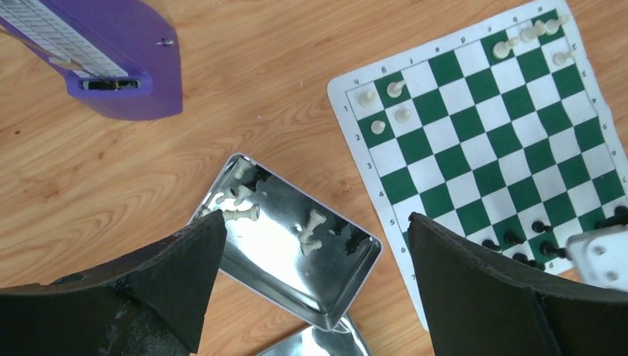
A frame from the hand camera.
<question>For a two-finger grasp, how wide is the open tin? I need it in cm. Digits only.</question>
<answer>12</answer>
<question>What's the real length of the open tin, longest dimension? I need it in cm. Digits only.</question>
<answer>20</answer>
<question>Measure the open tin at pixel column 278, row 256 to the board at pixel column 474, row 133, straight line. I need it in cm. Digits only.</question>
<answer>29</answer>
